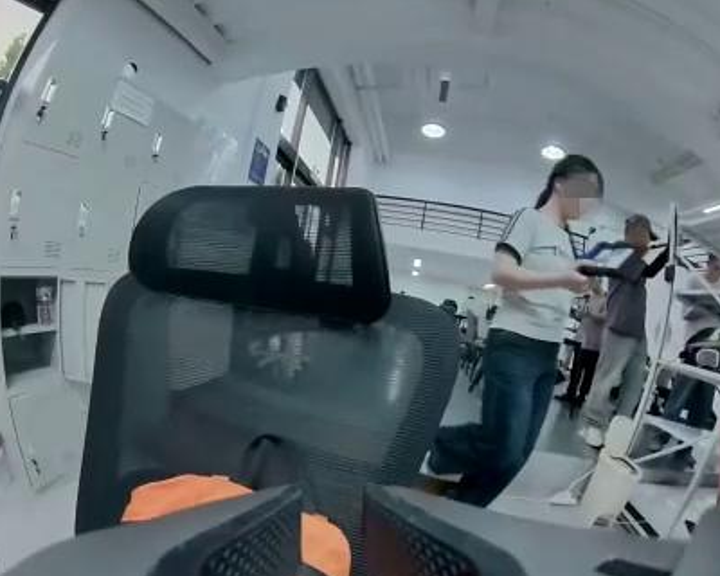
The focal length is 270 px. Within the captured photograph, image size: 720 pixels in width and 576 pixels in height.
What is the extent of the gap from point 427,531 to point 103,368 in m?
0.471

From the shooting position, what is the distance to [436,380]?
291 millimetres

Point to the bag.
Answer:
(180, 503)

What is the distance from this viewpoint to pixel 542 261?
2.916 feet

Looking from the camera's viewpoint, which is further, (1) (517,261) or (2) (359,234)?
(1) (517,261)

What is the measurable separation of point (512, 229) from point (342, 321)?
86.2 centimetres

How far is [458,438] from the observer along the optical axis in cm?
95.0

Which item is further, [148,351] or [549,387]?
[549,387]

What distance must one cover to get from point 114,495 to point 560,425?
2947 mm

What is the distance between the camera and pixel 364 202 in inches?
12.04

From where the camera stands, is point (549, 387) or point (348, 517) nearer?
point (348, 517)

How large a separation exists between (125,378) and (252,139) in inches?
112.72

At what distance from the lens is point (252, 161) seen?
2603 mm

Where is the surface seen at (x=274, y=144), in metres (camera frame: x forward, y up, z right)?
(2.933, 1.635, -0.913)

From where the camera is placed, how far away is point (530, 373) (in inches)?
33.47

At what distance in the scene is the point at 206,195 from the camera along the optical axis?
1.156ft

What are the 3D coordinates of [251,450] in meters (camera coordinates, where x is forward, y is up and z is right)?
(0.251, -0.178, -0.122)

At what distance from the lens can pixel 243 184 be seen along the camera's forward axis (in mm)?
2523
